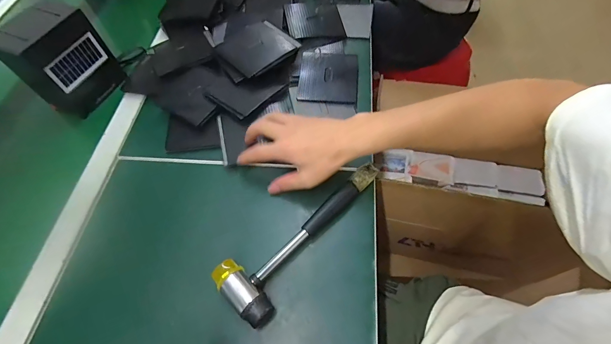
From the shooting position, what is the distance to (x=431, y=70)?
100.8cm

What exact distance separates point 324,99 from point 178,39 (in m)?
0.321

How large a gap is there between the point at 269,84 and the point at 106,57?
28.7cm

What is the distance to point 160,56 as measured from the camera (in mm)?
587

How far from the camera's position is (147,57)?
0.595m

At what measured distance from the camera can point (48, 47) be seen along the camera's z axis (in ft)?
1.492

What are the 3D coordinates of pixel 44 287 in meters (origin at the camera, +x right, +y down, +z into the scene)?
(-0.324, 0.144, 0.387)

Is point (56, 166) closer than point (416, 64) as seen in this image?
Yes

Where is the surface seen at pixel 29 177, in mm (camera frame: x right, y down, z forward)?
(-533, 10, 602)

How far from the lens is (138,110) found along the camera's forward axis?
535 millimetres

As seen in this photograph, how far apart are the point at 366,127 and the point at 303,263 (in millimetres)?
186

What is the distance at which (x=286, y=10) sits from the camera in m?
0.609

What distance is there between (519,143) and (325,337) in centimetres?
31.9

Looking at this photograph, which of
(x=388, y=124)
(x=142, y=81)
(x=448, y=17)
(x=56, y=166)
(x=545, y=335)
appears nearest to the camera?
(x=545, y=335)

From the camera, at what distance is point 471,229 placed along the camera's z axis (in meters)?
0.677

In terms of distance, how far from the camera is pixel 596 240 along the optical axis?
0.886 ft

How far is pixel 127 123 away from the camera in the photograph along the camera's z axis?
52.1 cm

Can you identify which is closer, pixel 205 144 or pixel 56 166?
pixel 205 144

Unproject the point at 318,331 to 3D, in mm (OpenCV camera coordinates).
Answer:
(14, 182, 356)

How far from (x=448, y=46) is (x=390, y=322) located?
79.9 cm

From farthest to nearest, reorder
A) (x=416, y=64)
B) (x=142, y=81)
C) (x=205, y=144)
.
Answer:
(x=416, y=64) → (x=142, y=81) → (x=205, y=144)

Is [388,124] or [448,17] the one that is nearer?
[388,124]

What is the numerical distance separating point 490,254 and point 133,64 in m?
0.866
